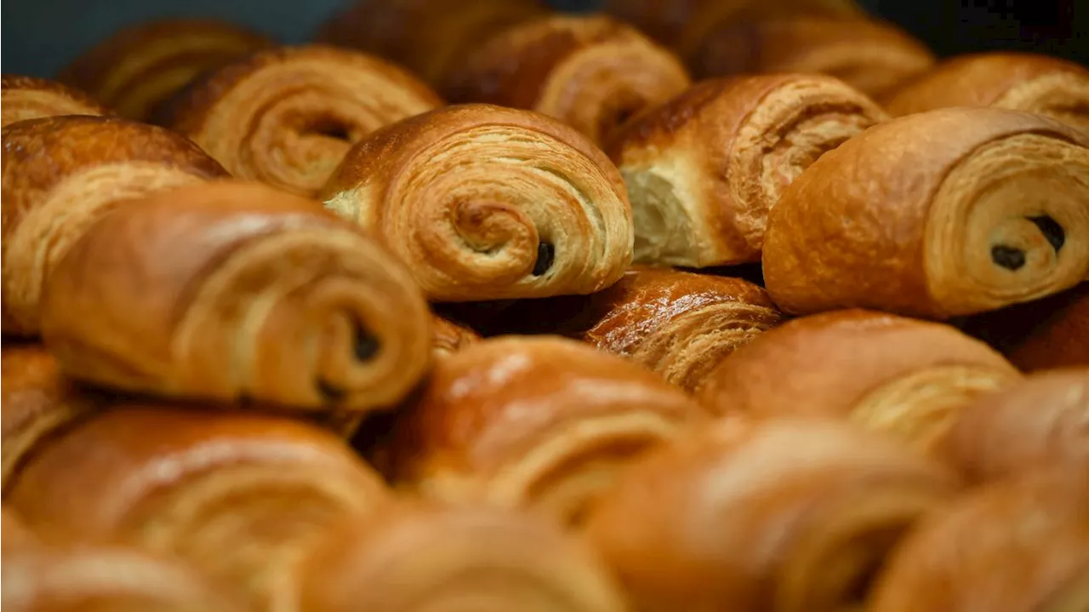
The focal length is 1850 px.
Prompt: What depth would a depth sensor at the camera report for the spiral swirl of dough seen at (490, 203)?
Response: ~53.7 centimeters

Prompt: Is it the case that point (1072, 86) is closer to the camera than the curled dough spiral seen at (238, 303)? (yes/no)
Response: no

Prompt: What depth would a depth sensor at the camera report for point (756, 126)?
Response: ~59.2 centimeters

Prompt: At what distance from the camera does point (772, 174) appear?
Response: ~59.4 centimeters

